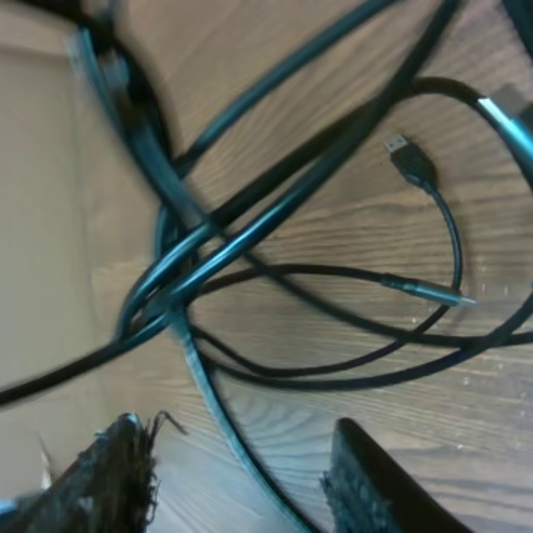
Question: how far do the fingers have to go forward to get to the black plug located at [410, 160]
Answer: ~23.1 cm

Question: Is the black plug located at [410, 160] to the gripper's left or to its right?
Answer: Right

